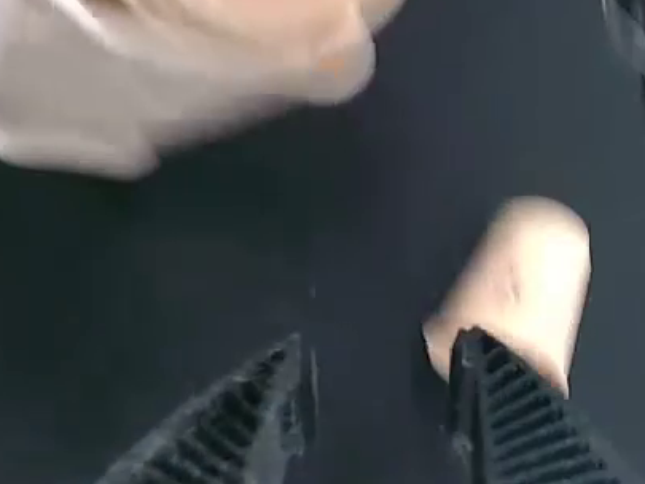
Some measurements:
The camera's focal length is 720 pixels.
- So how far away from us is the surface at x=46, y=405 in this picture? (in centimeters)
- approximately 28.5 centimeters
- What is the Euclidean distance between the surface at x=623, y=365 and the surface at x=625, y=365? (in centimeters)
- approximately 0.2 centimeters
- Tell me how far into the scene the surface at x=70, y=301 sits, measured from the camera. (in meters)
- approximately 0.291 meters
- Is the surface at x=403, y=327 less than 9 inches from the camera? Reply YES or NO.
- NO
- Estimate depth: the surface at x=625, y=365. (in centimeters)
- approximately 47.0 centimeters
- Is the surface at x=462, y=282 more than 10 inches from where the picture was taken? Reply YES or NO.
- YES
